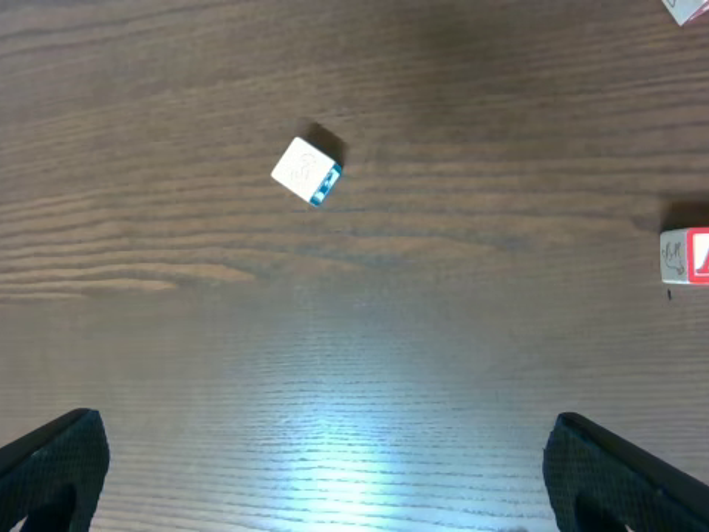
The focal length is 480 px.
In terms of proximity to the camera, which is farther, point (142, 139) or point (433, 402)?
point (142, 139)

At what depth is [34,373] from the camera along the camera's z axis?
358mm

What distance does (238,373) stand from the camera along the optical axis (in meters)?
0.333

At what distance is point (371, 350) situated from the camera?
0.320 metres

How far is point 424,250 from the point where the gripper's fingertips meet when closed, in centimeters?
23.1

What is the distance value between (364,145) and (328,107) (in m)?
0.037

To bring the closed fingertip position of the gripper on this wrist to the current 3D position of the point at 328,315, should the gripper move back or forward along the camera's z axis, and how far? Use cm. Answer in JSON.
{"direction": "forward", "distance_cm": 22.9}

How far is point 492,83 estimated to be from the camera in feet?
1.017

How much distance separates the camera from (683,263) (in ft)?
0.880

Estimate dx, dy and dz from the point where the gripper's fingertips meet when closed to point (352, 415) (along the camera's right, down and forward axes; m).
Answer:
(0.006, 0.066, 0.227)

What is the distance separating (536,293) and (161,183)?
10.55 inches

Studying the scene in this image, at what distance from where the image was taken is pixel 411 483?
1.036ft

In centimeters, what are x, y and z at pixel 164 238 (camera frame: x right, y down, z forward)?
(-13.9, -2.0, 34.2)

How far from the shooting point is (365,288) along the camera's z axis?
0.321 m

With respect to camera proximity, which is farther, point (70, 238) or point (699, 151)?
point (70, 238)

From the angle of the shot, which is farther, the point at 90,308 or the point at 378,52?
the point at 90,308

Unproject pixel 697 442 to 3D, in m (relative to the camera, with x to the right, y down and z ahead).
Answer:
(0.200, 0.103, 0.292)

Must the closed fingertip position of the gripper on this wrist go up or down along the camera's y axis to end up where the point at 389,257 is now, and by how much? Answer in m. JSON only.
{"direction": "up", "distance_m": 0.039}

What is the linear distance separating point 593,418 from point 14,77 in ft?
1.596

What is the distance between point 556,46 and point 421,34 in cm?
8.3

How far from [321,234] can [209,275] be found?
87 mm

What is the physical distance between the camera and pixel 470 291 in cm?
31.1

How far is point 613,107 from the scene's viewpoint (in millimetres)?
300

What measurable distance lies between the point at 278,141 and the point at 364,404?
0.188 meters

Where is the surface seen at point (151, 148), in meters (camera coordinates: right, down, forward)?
(-0.150, -0.087, 0.344)
